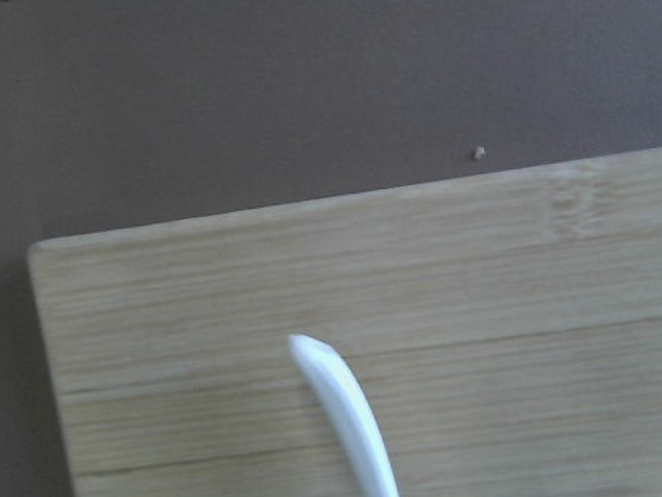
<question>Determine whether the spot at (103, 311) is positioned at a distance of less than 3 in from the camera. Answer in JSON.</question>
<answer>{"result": false}</answer>
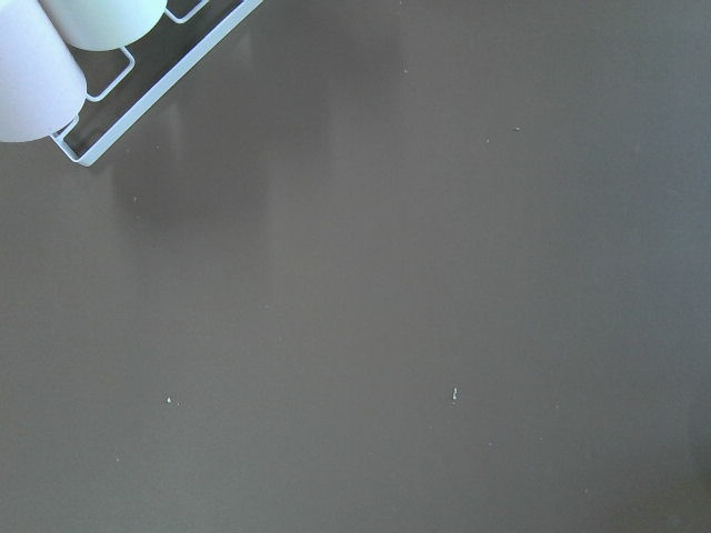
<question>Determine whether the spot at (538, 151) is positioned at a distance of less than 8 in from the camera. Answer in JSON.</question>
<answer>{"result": false}</answer>
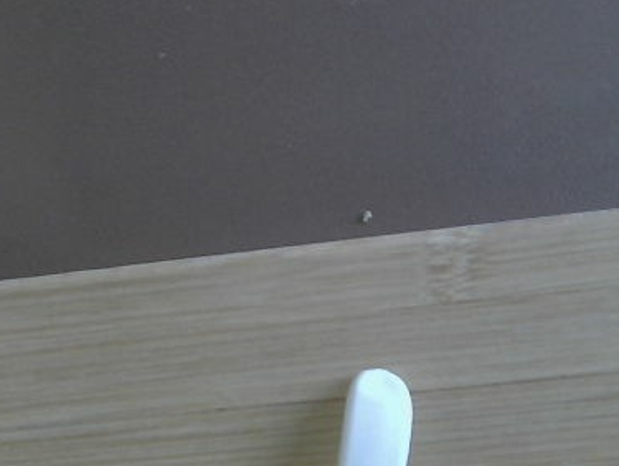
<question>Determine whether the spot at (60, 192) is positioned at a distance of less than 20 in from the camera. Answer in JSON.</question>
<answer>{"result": true}</answer>
